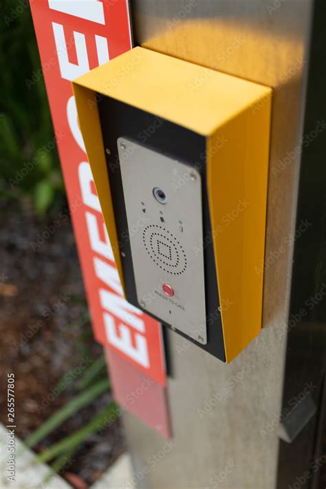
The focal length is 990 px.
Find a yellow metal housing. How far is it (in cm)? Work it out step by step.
Position in the image: (224, 158)
Edges: (142, 47), (260, 328)
Apparent size = √((260 - 142)² + (328 - 47)²) = 305 px
Actual size ≈ 33.1 cm
Distance from the camera = focal length × actual size / apparent size = 990 × 33.1 / 305 = 107.4 cm
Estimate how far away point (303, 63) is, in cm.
100.3
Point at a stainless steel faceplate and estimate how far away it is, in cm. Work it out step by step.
Position in the image: (165, 237)
Edges: (146, 148), (186, 334)
Apparent size = √((186 - 146)² + (334 - 148)²) = 190 px
Actual size ≈ 22.0 cm
Distance from the camera = focal length × actual size / apparent size = 990 × 22.0 / 190 = 114.6 cm
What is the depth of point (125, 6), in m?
1.130
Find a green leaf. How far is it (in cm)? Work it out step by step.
Position in the image: (67, 412)
Edges: (25, 445), (108, 380)
Apparent size = √((108 - 25)² + (445 - 380)²) = 105 px
Actual size ≈ 21.0 cm
Distance from the camera = focal length × actual size / apparent size = 990 × 21.0 / 105 = 198.0 cm
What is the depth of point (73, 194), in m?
1.392
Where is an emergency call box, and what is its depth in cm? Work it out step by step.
Position in the image: (183, 191)
Edges: (147, 50), (227, 361)
Apparent size = √((227 - 147)² + (361 - 50)²) = 321 px
Actual size ≈ 35.9 cm
Distance from the camera = focal length × actual size / apparent size = 990 × 35.9 / 321 = 110.7 cm
